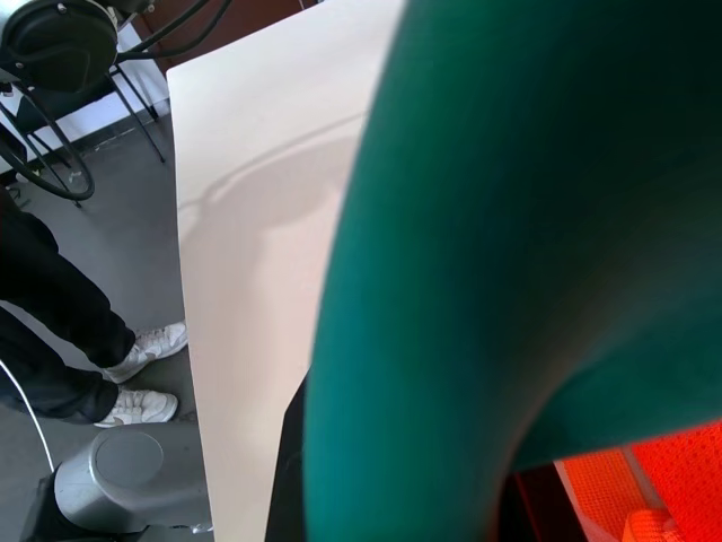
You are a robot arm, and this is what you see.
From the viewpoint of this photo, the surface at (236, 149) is 42.4 centimeters away.
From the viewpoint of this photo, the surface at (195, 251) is 34.8 centimeters away.
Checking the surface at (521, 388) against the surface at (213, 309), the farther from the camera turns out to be the surface at (213, 309).
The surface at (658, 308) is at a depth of 6.8 centimeters.
